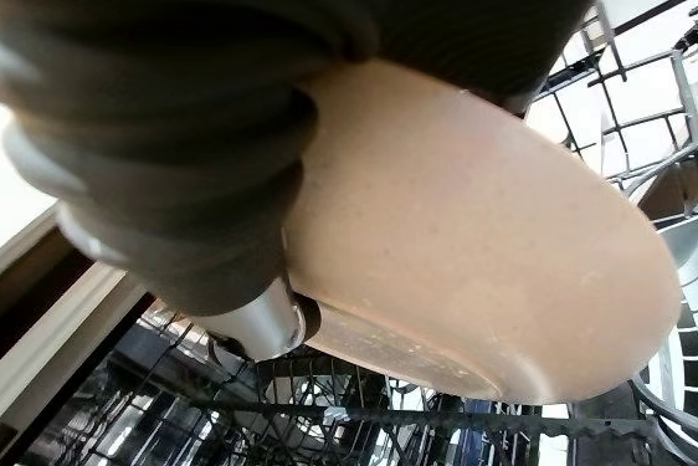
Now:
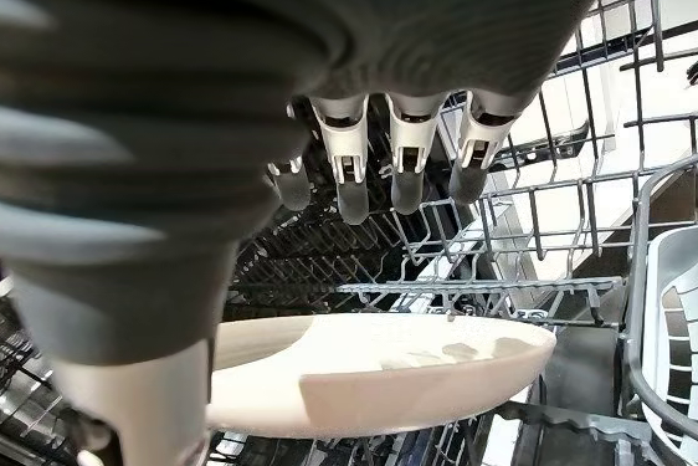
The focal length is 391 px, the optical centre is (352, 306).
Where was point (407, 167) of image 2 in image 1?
moved
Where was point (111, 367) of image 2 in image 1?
moved
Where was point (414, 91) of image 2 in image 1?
moved
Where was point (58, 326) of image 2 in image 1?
moved
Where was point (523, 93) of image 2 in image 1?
on the gripper
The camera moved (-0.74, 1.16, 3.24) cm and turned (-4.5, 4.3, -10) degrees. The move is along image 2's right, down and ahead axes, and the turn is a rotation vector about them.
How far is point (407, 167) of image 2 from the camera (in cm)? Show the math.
Match in image 1: it moved, so can't triangulate
Estimated depth ≈ 17.0 cm
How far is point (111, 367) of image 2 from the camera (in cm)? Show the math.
Match in image 1: it moved, so can't triangulate
Estimated depth ≈ 6.8 cm
